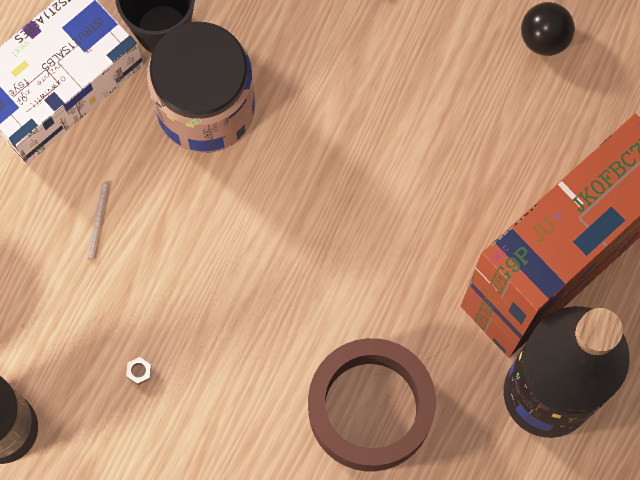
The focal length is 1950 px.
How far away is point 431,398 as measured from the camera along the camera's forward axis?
1572 mm

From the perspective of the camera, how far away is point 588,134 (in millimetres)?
1671

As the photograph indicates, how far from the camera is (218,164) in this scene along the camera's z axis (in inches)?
65.51

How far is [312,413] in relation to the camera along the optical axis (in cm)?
156.9

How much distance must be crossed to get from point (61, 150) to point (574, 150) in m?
0.439

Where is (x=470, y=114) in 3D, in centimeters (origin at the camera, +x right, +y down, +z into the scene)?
(12.9, -10.8, 167.4)

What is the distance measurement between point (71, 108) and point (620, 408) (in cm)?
52.2

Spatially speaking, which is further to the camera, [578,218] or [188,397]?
[188,397]

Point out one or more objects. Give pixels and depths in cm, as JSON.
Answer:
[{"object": "bottle", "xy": [567, 370], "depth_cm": 139.9}, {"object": "cup", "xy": [154, 18], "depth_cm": 168.8}]

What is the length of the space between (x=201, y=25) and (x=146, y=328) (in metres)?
0.259

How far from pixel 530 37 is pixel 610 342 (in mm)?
407

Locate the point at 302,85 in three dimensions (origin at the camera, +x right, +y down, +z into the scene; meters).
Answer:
(-0.015, -0.133, 1.680)

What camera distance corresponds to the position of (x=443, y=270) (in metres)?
1.644

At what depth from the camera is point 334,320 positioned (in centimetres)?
163.5

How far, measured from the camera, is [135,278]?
1.642m

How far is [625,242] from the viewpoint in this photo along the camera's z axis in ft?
5.099

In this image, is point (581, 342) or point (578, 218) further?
point (578, 218)

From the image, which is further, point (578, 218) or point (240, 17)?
point (240, 17)
